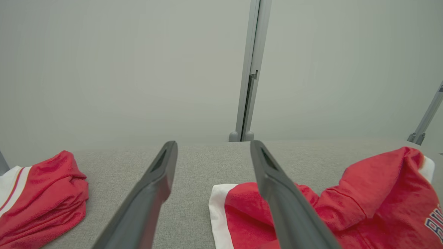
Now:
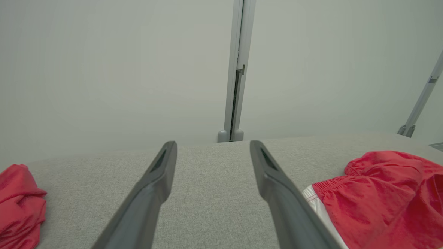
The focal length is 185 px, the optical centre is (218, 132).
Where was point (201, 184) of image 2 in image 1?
[219, 175]
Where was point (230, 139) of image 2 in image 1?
[240, 140]
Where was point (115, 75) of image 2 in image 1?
[138, 77]
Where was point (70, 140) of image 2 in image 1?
[93, 136]
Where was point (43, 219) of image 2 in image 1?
[87, 198]
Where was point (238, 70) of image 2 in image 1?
[251, 75]
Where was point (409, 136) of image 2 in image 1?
[419, 143]
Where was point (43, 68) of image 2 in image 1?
[74, 69]
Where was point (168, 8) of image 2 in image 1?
[189, 17]
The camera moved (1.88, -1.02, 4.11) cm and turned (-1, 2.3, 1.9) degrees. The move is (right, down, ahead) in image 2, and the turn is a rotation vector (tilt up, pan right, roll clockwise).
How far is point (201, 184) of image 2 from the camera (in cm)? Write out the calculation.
Same point in image 1: (219, 175)
Lens distortion: small
Without the rotation = (219, 175) rotated by (1, -2.3, -1.9) degrees = (213, 172)
Parallax in x = 213 - 201 = 12 px
Pixels from centre = 213 - 218 = -5 px
Depth = (focal length * move right - pixels from centre * move ahead) / parallax = (185 * 1.88 - (-5) * 4.11) / 12 = (347.8 - (-20.55)) / 12 = 368.35 / 12 = 30.7 cm
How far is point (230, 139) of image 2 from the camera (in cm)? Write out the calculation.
Same point in image 1: (240, 140)
Lens distortion: small
Without the rotation = (240, 140) rotated by (1, -2.3, -1.9) degrees = (233, 136)
Parallax in x = 233 - 230 = 3 px, too small to triangulate
Depth ≈ 82.9 cm
